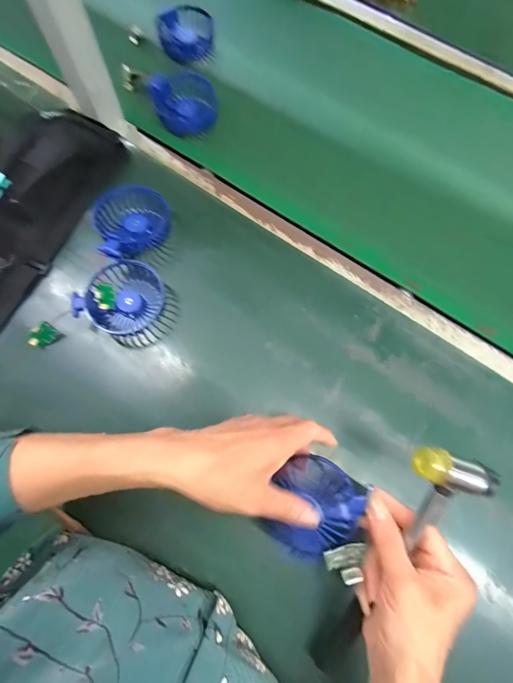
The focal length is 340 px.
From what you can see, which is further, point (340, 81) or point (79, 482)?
point (340, 81)

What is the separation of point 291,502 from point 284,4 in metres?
0.790

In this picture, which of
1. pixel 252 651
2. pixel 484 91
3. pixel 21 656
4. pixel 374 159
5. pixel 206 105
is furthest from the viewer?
pixel 374 159

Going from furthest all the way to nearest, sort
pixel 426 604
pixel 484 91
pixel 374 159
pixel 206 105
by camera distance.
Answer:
pixel 374 159, pixel 484 91, pixel 206 105, pixel 426 604

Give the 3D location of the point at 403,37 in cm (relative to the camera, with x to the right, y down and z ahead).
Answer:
(27.0, -55.9, 62.2)

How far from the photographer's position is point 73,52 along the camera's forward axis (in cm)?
37.5

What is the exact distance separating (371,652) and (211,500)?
17.2cm

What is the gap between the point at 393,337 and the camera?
40.6 centimetres

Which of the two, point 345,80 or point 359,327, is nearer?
point 359,327

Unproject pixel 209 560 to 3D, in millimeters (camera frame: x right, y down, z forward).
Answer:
(-48, 225, 347)

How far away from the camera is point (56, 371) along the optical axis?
0.393 metres

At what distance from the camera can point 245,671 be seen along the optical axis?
0.263 metres

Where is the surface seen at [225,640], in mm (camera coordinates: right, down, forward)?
(-25, 243, 275)

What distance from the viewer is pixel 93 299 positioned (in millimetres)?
395

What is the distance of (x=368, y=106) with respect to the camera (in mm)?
707

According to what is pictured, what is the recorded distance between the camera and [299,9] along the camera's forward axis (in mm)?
600

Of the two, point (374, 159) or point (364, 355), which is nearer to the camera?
point (364, 355)

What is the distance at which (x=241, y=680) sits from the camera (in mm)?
252

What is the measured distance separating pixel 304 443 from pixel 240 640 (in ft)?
0.610

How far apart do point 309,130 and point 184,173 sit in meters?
0.390

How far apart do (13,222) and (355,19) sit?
0.677 meters

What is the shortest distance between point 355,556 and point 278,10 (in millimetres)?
823

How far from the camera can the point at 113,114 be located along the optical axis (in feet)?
1.523
